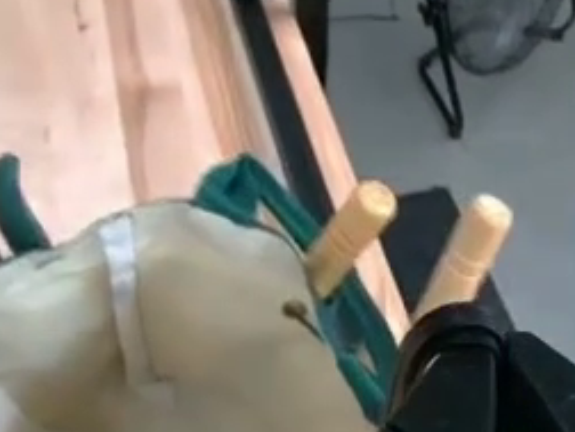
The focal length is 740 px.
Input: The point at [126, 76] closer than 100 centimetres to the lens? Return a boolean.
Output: true
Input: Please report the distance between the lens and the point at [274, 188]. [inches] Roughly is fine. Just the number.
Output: 13
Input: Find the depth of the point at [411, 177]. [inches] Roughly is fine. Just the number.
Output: 64
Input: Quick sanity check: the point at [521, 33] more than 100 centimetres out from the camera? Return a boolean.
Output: true
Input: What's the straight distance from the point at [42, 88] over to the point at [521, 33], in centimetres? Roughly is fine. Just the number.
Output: 141
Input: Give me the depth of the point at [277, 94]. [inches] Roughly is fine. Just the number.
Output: 21
